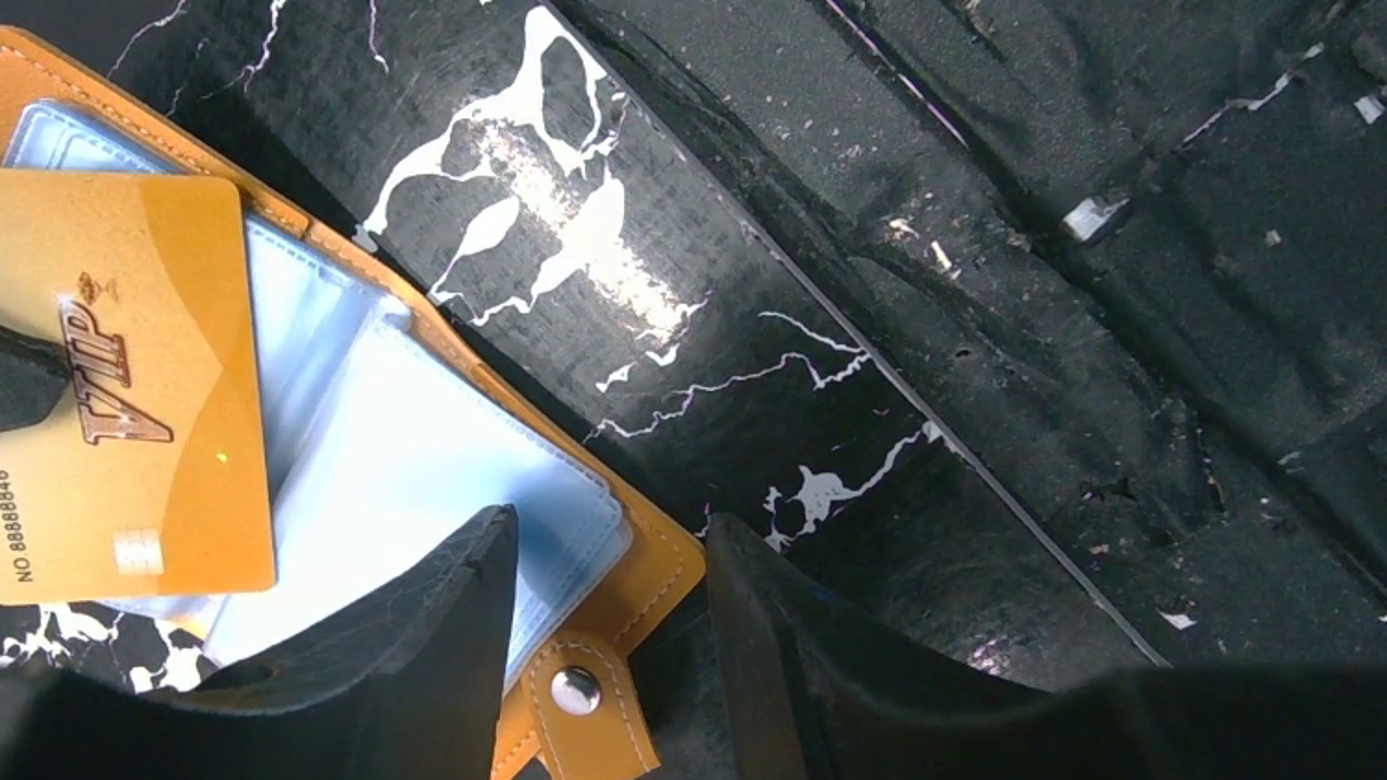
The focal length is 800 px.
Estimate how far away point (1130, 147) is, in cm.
12.3
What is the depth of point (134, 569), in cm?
16.1
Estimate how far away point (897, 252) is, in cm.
14.3
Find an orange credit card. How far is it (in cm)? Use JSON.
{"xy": [93, 258], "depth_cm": 14.1}
